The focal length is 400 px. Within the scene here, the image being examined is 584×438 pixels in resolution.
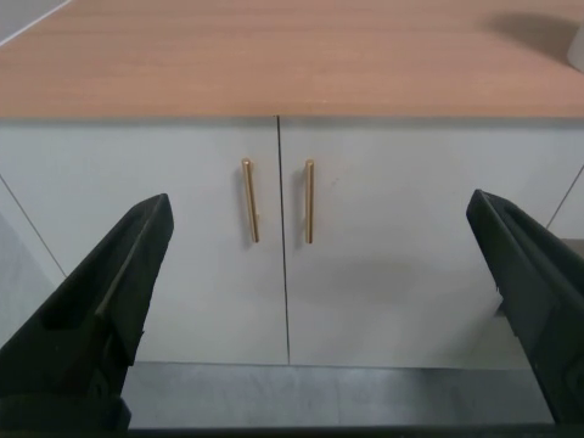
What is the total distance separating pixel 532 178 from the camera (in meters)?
0.487

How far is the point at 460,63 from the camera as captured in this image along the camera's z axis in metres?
0.496

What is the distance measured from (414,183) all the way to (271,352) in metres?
0.496

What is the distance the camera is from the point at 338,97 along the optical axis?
419mm

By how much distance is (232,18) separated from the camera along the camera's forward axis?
649 mm

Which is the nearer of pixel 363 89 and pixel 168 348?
pixel 363 89

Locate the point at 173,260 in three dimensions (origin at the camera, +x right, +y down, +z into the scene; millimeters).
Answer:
(-183, 65, 617)

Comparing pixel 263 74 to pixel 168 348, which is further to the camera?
pixel 168 348

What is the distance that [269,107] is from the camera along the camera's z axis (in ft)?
1.372

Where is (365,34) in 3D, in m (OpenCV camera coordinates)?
(0.107, -0.268, 0.585)

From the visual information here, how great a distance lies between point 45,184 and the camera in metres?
0.515

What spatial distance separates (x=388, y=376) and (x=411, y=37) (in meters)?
0.740

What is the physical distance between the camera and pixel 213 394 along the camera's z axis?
935 mm

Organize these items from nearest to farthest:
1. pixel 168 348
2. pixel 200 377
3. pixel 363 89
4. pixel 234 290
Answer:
pixel 363 89 → pixel 234 290 → pixel 168 348 → pixel 200 377

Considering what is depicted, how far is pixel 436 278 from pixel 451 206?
0.517ft

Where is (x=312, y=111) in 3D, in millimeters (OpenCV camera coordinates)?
(21, -112, 418)

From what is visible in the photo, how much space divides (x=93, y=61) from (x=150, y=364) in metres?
0.742

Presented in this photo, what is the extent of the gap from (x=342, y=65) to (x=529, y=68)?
226mm

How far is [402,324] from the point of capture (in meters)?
0.736

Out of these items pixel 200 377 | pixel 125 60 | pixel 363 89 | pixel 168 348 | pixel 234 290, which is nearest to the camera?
pixel 363 89

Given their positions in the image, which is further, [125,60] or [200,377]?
[200,377]

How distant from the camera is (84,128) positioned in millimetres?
453

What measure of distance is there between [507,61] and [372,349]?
0.566 m
